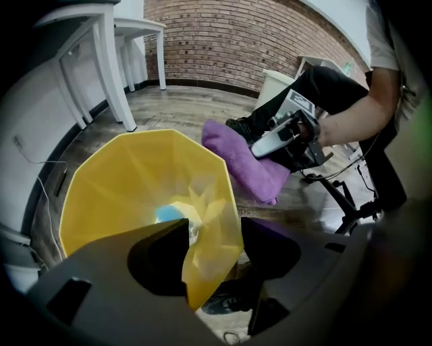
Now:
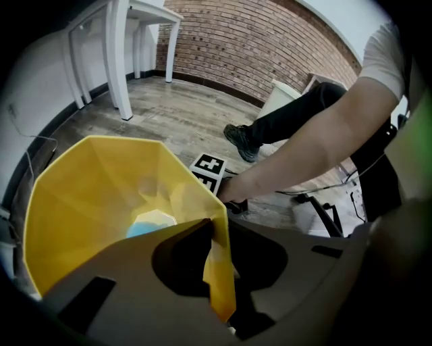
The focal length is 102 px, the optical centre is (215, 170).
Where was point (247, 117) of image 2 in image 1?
[245, 110]
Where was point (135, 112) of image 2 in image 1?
[138, 123]
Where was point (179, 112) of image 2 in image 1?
[180, 116]
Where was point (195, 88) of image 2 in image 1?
[190, 90]
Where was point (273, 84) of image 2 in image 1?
[265, 74]
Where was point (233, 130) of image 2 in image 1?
[234, 123]
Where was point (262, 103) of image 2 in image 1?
[257, 93]
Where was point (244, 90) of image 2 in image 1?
[238, 84]
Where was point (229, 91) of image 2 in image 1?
[224, 88]
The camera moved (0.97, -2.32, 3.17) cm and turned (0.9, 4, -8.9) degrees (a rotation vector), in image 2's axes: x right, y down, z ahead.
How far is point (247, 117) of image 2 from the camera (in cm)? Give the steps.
Match in image 1: (245, 110)
Lens distortion: too large to triangulate
Estimated depth ~ 87.5 cm
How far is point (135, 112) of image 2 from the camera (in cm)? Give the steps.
Match in image 1: (138, 123)
Lens distortion: too large to triangulate
Estimated depth ~ 52.3 cm
